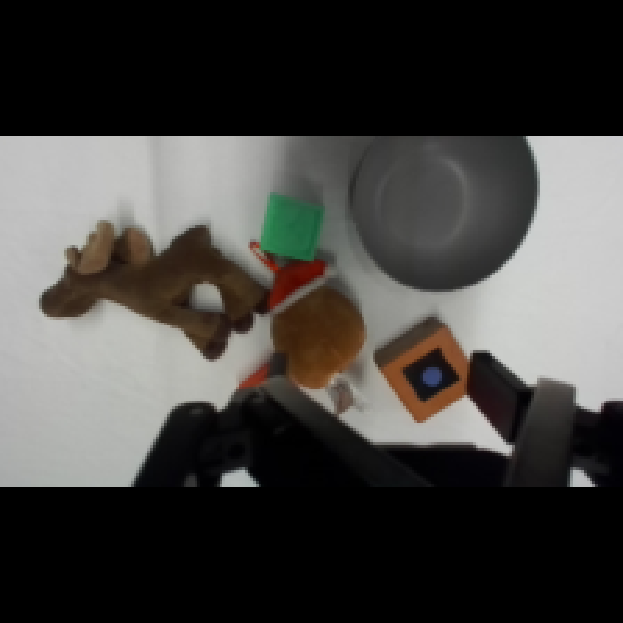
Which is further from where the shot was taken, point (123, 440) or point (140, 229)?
point (123, 440)

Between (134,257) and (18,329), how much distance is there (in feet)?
0.585

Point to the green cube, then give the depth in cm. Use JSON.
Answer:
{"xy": [293, 226], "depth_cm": 33.6}

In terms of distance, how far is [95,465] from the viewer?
44.7 centimetres

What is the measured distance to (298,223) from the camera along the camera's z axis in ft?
1.101

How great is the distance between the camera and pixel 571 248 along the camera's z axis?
397 mm

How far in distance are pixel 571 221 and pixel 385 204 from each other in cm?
21.9

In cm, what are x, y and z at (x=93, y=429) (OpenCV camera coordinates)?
(-28.4, 14.8, 43.5)

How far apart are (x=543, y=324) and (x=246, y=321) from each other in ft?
1.198

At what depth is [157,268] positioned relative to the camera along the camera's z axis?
34.6cm

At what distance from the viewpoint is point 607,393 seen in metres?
0.442

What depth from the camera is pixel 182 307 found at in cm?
36.2

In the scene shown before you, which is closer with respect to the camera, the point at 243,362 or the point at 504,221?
the point at 504,221

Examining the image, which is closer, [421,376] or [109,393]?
[421,376]

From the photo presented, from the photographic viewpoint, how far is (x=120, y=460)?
0.446 m

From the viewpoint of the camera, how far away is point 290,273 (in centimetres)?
35.8

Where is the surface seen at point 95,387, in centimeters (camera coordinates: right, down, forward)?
(-27.2, 9.1, 42.2)

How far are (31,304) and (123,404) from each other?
0.520ft
